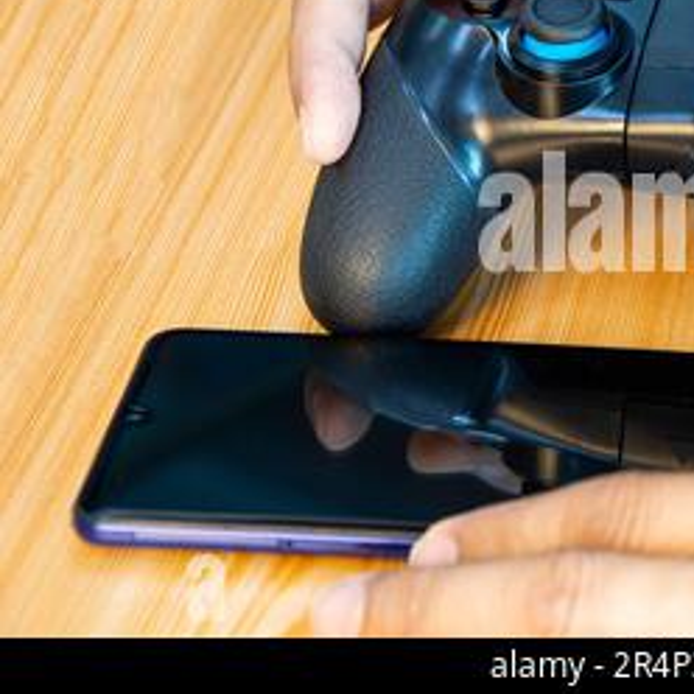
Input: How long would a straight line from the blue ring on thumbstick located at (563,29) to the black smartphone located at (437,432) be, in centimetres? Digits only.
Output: 8.7
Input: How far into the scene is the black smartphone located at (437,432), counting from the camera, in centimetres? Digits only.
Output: 55.4
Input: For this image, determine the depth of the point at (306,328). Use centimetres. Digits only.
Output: 58.9
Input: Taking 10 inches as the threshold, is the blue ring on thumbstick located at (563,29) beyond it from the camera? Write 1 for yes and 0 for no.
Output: 1
